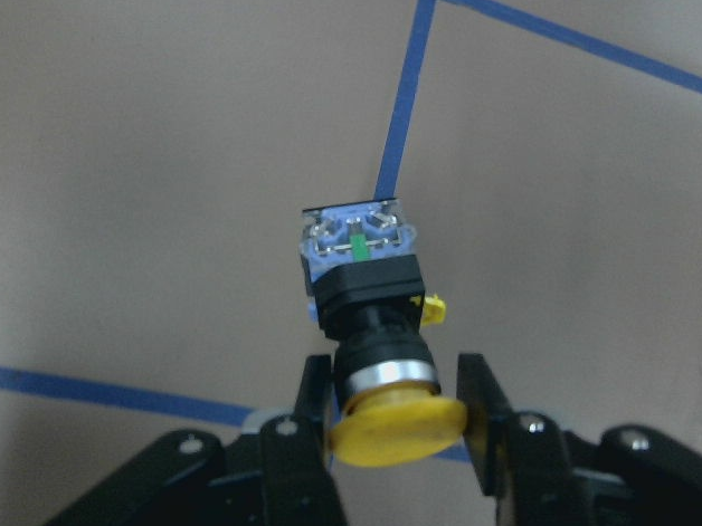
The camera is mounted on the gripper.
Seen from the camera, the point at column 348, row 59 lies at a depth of 0.265 metres.
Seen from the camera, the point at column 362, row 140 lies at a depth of 0.261 metres.
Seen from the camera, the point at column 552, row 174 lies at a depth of 0.278 metres.
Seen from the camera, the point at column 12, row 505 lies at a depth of 0.214 metres.
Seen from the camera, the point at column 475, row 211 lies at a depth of 0.267 metres.
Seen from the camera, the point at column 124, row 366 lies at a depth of 0.228 metres.
